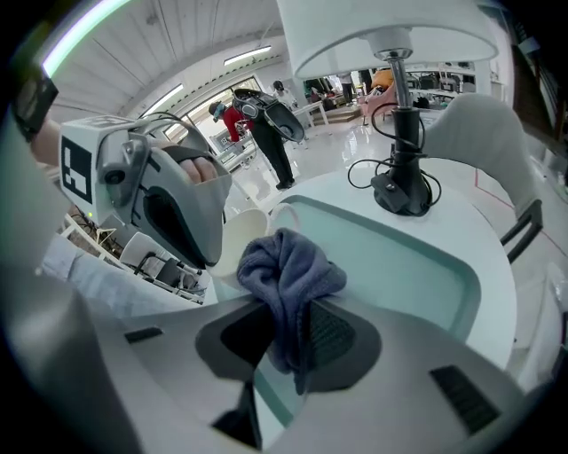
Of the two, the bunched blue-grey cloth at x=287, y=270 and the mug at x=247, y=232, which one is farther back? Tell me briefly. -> The mug, it's more distant.
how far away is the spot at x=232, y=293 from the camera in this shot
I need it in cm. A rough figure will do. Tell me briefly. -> Close to 20 centimetres.
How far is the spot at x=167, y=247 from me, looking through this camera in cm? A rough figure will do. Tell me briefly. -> It's 11 centimetres away.
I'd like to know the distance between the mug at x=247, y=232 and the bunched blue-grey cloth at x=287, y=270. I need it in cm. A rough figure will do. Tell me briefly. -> 7 centimetres
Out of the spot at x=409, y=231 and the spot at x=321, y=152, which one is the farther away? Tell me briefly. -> the spot at x=321, y=152
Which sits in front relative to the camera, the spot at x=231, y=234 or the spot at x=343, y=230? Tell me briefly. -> Looks like the spot at x=231, y=234.
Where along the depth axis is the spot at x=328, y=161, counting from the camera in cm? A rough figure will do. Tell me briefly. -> 177 centimetres or so.
